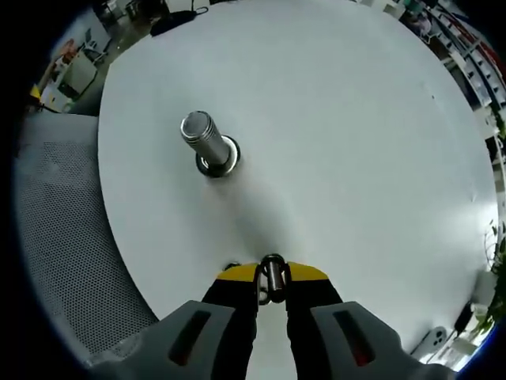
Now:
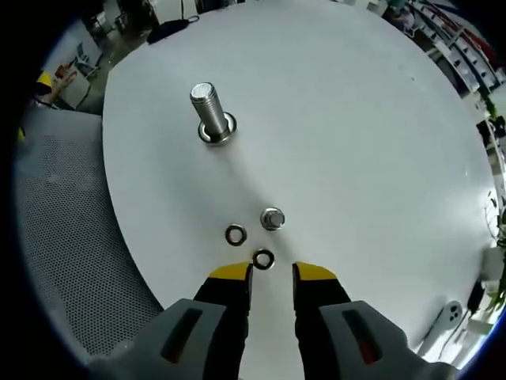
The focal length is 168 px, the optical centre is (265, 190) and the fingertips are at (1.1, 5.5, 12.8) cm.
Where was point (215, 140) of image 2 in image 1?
[217, 172]
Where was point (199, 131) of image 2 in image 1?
[197, 160]
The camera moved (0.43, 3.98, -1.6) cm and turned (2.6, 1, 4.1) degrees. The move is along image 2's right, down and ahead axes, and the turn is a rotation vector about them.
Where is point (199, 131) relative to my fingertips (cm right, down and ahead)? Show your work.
In image 1: (197, 160)
Lens distortion: too large to triangulate
Depth ≈ 14.4 cm
Right of the camera ≈ -6.3 cm
Down from the camera ≈ -5.7 cm
From the fingertips = (right, down, depth) - fingertips = (-6.3, -5.7, 14.4) - (1.1, 5.5, 12.8) = (-7.4, -11.2, 1.6) cm
Between the fingers? no
